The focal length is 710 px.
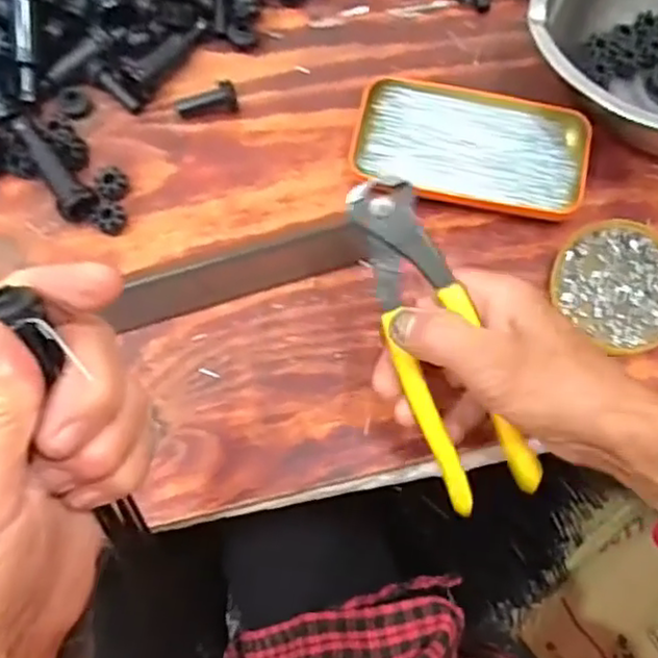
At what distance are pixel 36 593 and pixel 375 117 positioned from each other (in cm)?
34.1

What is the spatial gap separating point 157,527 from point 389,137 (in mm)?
274

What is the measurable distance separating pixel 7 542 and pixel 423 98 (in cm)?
36.1

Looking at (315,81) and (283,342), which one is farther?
(315,81)

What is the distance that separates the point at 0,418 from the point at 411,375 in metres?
0.179

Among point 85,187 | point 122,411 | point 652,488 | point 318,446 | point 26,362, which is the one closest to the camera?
point 26,362

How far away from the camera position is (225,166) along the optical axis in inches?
18.56

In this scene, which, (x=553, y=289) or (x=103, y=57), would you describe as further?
(x=103, y=57)

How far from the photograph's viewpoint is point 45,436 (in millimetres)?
240

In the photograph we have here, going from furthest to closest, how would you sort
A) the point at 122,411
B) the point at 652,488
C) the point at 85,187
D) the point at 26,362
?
the point at 85,187, the point at 652,488, the point at 122,411, the point at 26,362

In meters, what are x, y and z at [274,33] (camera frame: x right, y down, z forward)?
(-0.033, -0.194, 0.500)

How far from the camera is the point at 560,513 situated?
3.345 feet

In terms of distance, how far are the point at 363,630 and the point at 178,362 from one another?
24.8 cm

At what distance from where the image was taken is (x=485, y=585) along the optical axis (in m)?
1.052

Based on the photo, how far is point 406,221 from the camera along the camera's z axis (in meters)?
0.339

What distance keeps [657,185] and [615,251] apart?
60 mm

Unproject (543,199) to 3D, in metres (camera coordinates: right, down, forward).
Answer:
(0.136, -0.080, 0.440)

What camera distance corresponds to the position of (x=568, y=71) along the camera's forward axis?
427 mm

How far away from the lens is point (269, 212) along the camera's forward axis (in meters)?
0.457

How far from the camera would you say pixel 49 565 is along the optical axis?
24.8 cm

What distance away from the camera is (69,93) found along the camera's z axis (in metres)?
0.483

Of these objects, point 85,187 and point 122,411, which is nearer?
point 122,411

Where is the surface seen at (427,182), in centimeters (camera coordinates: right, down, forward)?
(6.3, -9.0, 44.7)
